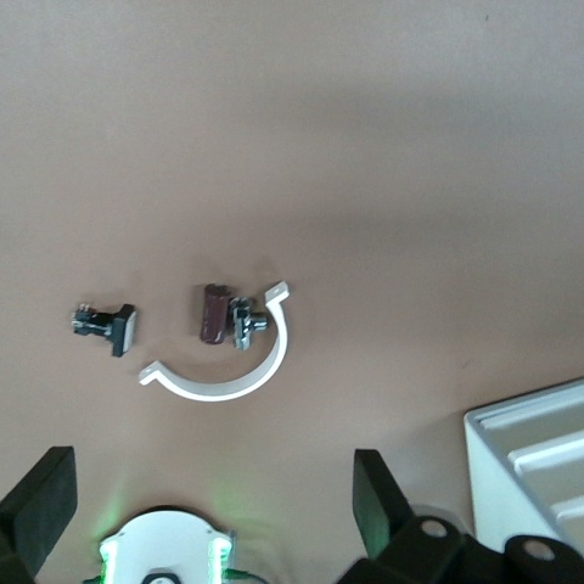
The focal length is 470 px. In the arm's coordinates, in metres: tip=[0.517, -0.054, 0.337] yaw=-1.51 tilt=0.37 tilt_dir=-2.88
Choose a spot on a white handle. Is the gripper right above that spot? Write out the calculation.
White handle: at (157, 371)
Going straight down, the gripper lands at: (205, 212)
Offset right in the image ≈ -0.064 m
Offset up in the image ≈ -0.183 m
Image right, in the arm's axes = (cos(yaw), sin(yaw)) = (cos(-1.51), sin(-1.51)) = (0.061, -0.998)
Image up, in the arm's axes = (-sin(yaw), cos(yaw)) = (0.998, 0.061)
Move = offset right × image right + offset up × image up = -0.064 × (0.061, -0.998) + (-0.183) × (0.998, 0.061) = (-0.187, 0.053) m
New position = tip + move = (0.517, -0.054) + (-0.187, 0.053) = (0.330, -0.001) m
Length of the move = √((-0.187)² + 0.053²) = 0.194 m
Lined up (within 0.02 m)? 0.194 ≥ 0.02, so no
